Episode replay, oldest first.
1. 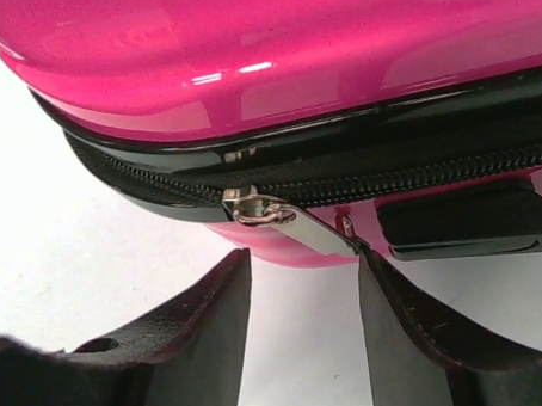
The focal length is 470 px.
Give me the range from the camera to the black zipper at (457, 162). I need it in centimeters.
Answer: 10 cm.
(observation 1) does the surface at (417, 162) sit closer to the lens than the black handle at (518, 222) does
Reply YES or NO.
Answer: YES.
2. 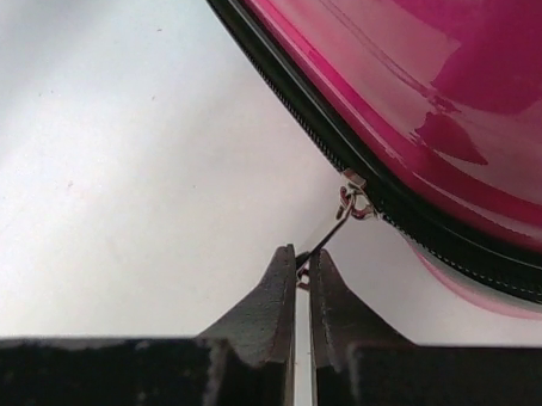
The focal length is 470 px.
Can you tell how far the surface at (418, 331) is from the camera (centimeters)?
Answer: 22 cm.
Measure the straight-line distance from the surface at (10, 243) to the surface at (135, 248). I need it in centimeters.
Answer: 10 cm.
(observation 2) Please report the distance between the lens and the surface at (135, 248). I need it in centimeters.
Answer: 28 cm.
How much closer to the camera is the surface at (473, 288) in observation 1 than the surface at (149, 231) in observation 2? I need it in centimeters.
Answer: 9 cm.
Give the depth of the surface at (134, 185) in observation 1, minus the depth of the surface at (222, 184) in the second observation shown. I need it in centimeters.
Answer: -17 cm.
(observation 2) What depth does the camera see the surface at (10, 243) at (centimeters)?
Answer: 32 cm.
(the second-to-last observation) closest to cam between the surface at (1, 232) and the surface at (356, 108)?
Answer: The surface at (356, 108).
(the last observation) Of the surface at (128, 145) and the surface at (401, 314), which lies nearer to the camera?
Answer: The surface at (401, 314).
